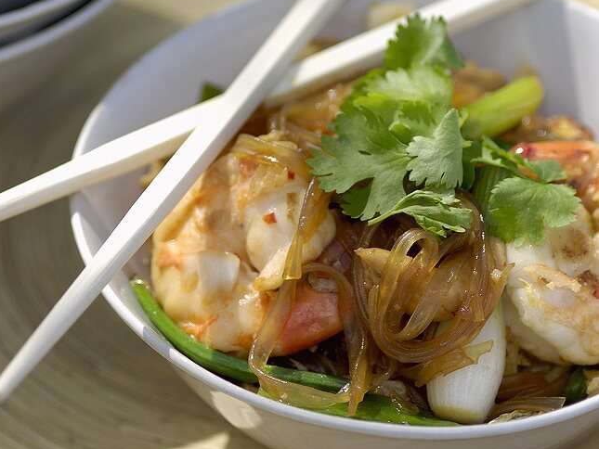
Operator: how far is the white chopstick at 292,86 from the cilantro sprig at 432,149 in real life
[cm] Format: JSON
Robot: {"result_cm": 6.0}
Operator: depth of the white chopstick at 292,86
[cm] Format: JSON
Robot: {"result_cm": 44.9}
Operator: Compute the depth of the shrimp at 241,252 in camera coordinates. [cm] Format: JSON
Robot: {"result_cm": 41.1}
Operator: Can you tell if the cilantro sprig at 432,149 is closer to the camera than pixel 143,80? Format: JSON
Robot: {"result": true}
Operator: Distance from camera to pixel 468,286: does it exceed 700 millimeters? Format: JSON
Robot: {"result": false}
